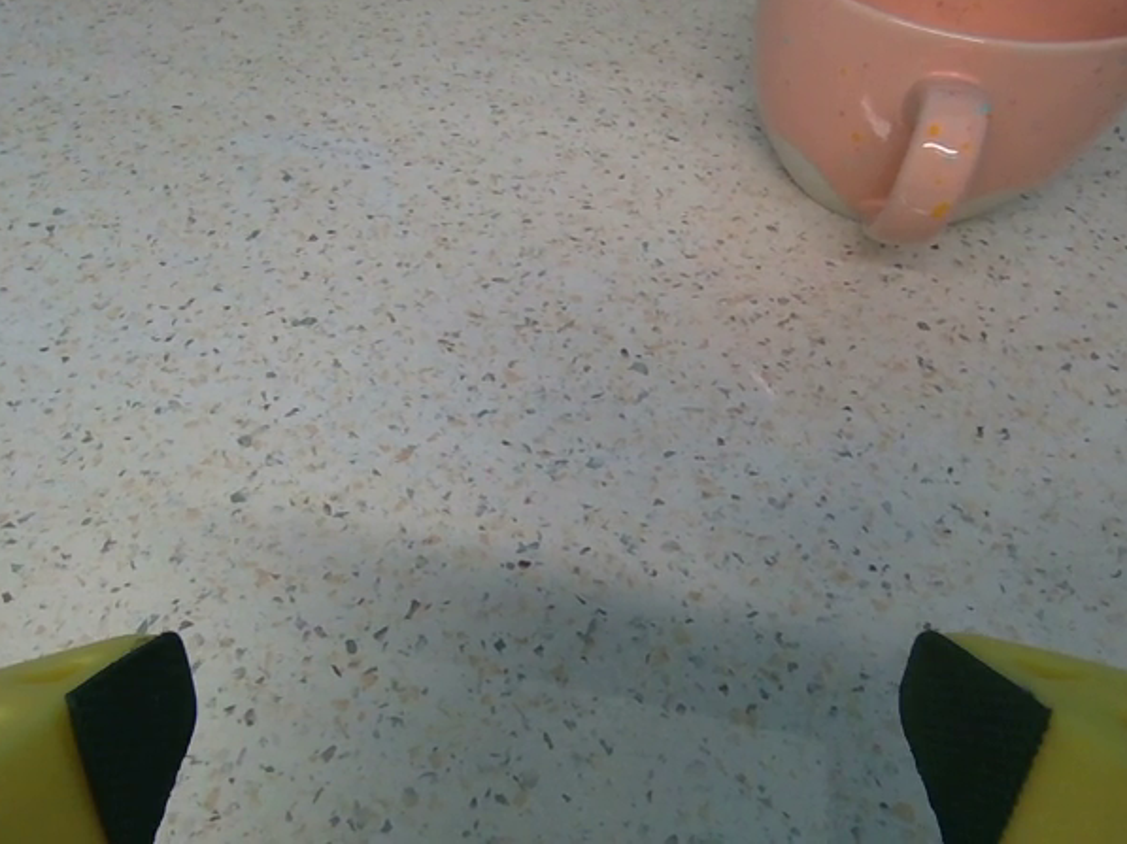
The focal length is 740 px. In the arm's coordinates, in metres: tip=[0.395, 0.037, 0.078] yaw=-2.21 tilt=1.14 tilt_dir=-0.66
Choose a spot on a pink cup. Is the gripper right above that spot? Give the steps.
Pink cup: pixel (925, 70)
Going straight down, the gripper lands at: (534, 791)
Offset right in the picture ≈ 0.099 m
Offset up in the picture ≈ 0.150 m
Picture right, in the arm's axes = (cos(yaw), sin(yaw)) = (cos(-2.21), sin(-2.21)) = (-0.597, -0.803)
Picture up, in the arm's axes = (-sin(yaw), cos(yaw)) = (0.803, -0.597)
Move = offset right · picture right + offset up · picture up = 0.099 · (-0.597, -0.803) + 0.150 · (0.803, -0.597) = (0.061, -0.169) m
Goal = tip + move = (0.395, 0.037) + (0.061, -0.169) = (0.456, -0.132) m
Distance to move = √(0.061² + (-0.169)²) = 0.180 m
Lined up (within 0.02 m)? 0.180 ≥ 0.02, so no
